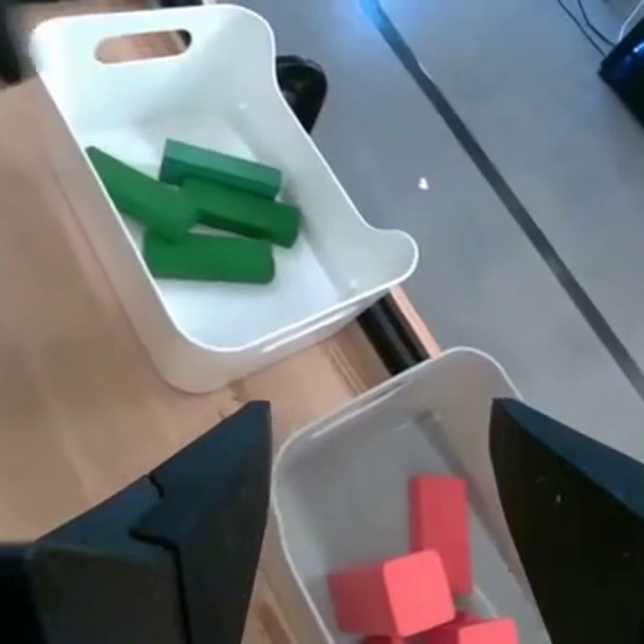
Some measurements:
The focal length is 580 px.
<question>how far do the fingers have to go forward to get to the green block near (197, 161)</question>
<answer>around 0.260 meters</answer>
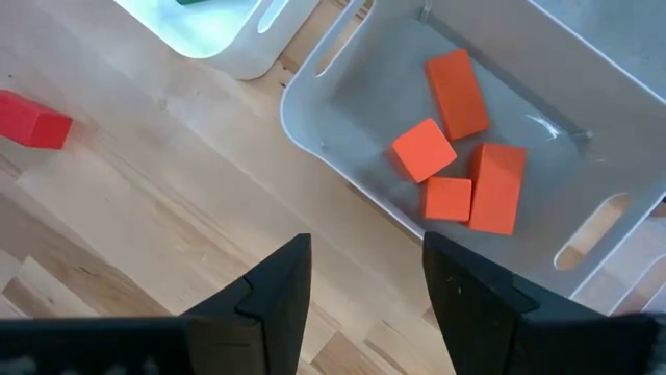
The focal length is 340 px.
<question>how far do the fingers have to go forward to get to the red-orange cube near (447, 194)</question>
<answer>around 0.120 meters</answer>
